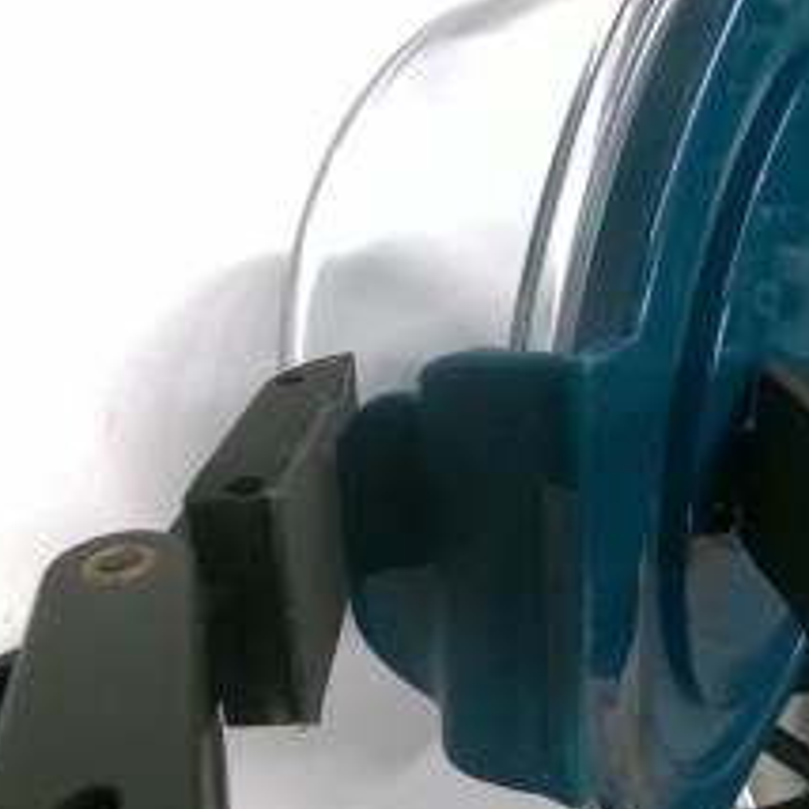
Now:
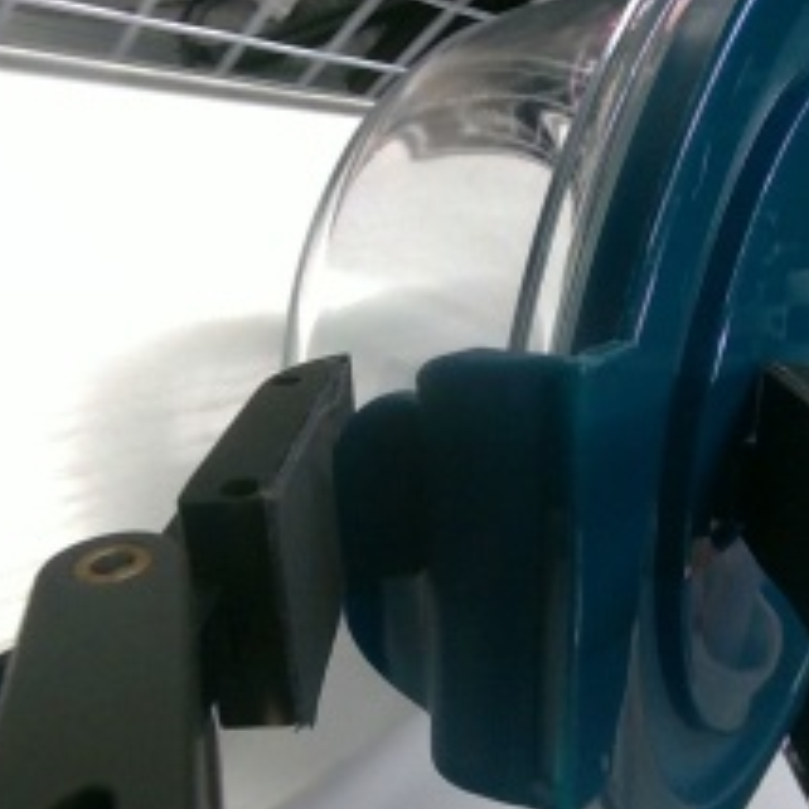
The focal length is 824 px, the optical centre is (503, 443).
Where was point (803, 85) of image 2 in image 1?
moved
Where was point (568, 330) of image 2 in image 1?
moved
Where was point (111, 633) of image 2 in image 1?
on the gripper
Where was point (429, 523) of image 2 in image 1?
on the gripper
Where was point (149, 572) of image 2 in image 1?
on the gripper
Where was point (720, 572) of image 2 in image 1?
moved
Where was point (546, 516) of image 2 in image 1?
moved
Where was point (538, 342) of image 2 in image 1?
moved
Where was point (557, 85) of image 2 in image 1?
out of view
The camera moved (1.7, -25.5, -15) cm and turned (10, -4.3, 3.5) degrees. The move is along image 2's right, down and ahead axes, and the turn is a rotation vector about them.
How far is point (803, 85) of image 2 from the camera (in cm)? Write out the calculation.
Same point in image 1: it moved, so can't triangulate
Depth ≈ 11.3 cm
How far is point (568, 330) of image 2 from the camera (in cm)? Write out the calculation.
Same point in image 1: it moved, so can't triangulate
Depth ≈ 9.5 cm
